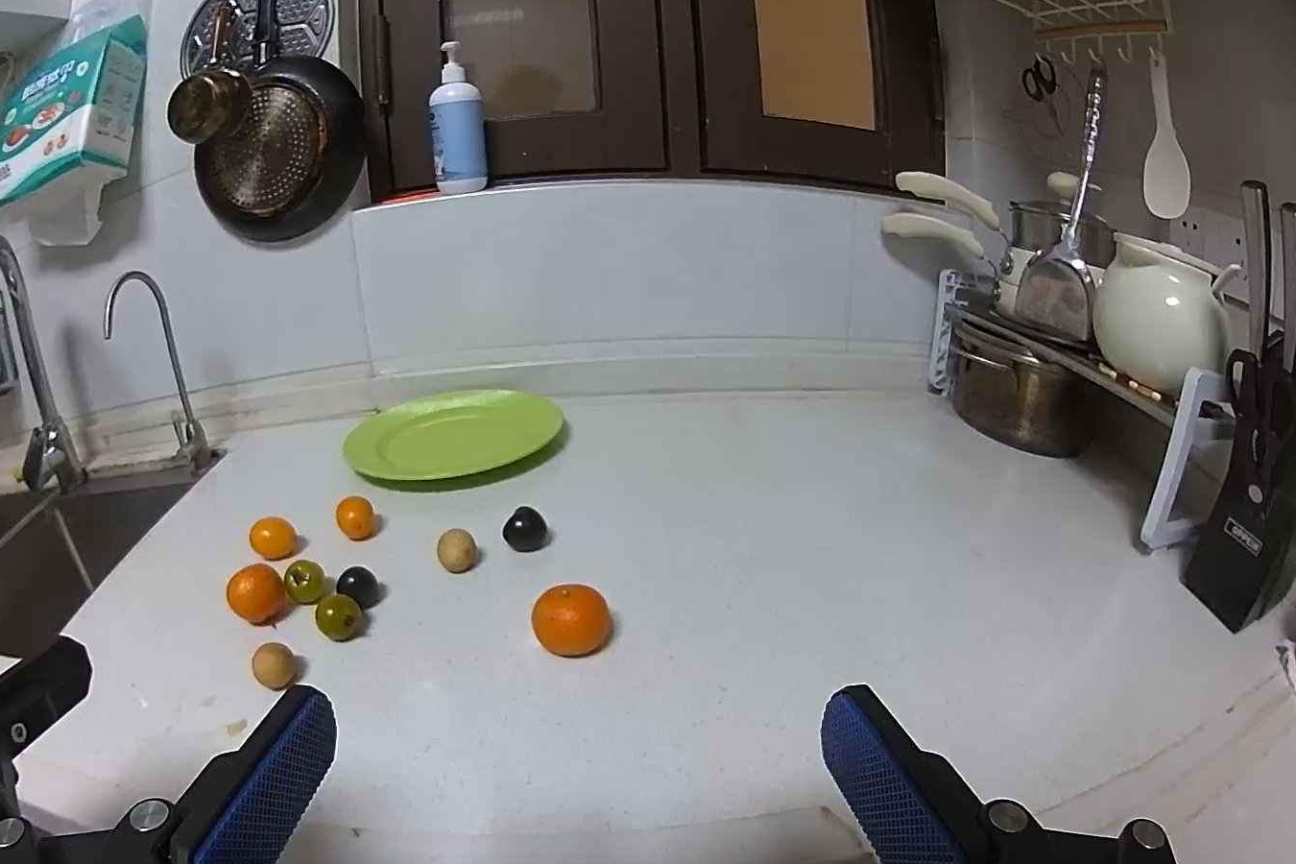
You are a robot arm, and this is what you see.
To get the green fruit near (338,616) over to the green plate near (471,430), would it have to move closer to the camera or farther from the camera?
farther
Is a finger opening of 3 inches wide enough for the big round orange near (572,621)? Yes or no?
Yes.
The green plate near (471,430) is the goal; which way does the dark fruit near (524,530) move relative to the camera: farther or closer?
farther
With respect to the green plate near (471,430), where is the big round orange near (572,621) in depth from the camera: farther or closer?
closer
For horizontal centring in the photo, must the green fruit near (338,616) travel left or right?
right
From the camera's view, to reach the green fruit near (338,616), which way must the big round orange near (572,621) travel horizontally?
left
